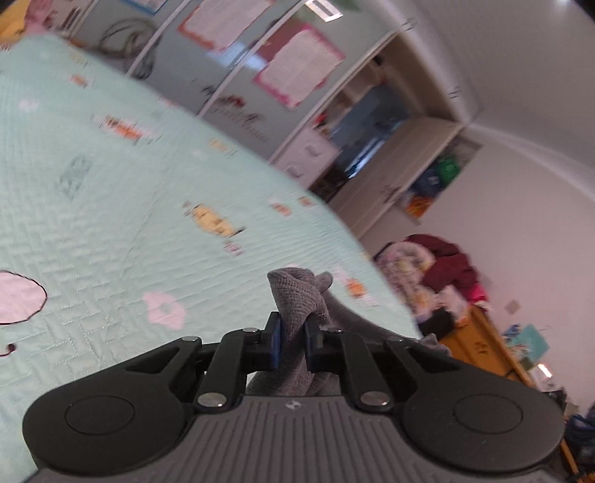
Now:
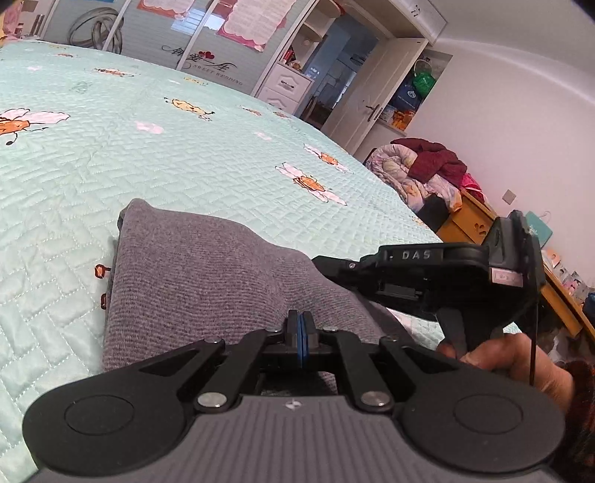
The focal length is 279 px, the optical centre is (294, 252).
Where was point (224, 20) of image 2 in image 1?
[263, 67]
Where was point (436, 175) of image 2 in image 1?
[449, 286]
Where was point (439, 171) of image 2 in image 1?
[453, 281]
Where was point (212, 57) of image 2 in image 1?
[242, 104]
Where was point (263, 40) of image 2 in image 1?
[299, 98]
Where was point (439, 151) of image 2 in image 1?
[455, 254]
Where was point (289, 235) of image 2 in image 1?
out of view
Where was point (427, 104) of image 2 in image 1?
[448, 196]
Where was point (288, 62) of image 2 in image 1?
[318, 127]
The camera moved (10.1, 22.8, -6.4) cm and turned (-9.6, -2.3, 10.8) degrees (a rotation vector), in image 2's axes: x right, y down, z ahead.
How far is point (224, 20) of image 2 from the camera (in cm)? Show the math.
Match in image 1: (263, 67)
Lens distortion: too large to triangulate
Depth ~ 151.5 cm
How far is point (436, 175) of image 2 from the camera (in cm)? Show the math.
Match in image 1: (449, 286)
Lens distortion: too large to triangulate
Depth ~ 138.8 cm
